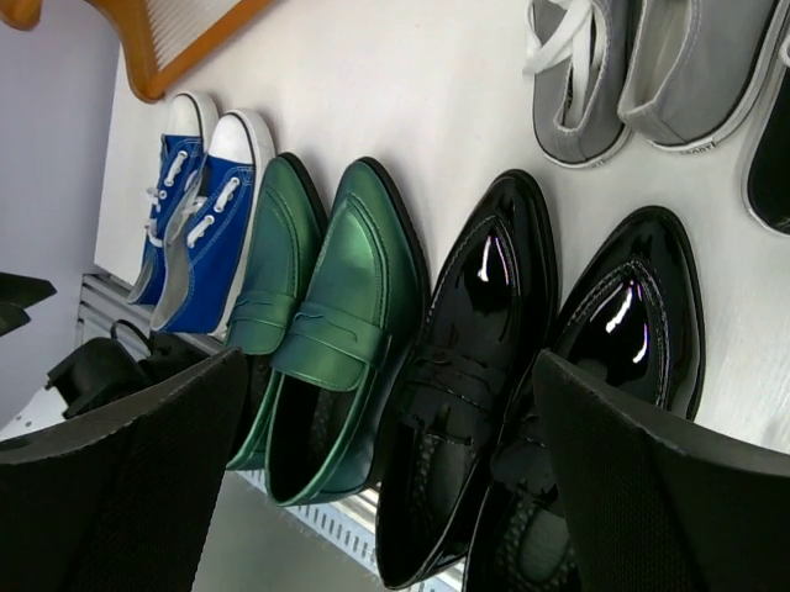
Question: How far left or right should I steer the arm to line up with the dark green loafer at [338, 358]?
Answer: Laterally, the dark green loafer at [338, 358] lies away from the gripper tips by 0.043 m left.

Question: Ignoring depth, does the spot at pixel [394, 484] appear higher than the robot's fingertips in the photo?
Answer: No.

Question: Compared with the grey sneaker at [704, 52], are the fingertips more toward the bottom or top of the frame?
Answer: The fingertips are nearer the bottom of the frame than the grey sneaker at [704, 52].

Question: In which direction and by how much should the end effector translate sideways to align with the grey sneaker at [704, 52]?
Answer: The arm's lateral step to align the jaws with the grey sneaker at [704, 52] is 0.162 m right.

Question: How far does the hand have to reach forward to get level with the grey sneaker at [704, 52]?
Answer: The grey sneaker at [704, 52] lies ahead of the gripper tips, along the gripper axis, by 0.176 m.

